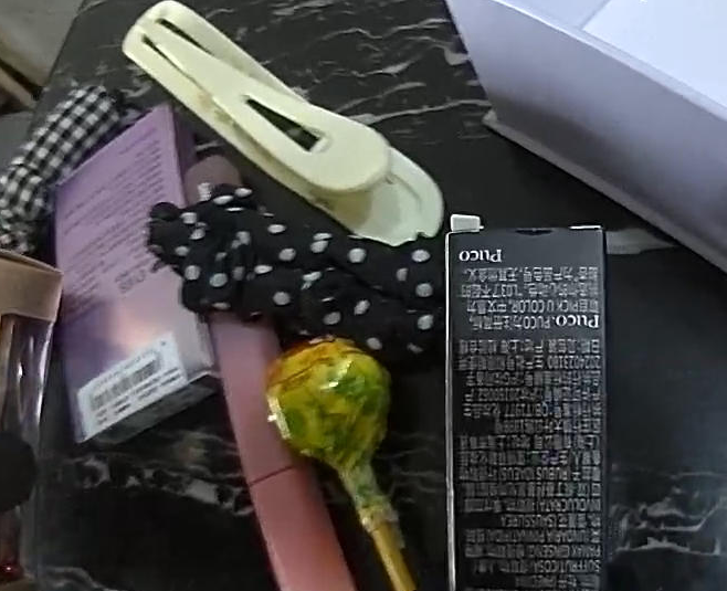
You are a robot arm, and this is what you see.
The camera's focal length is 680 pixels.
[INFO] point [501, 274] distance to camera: 10 cm.
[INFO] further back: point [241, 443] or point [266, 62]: Point [266, 62].
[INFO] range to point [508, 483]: 10 cm.
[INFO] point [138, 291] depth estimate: 18 cm.
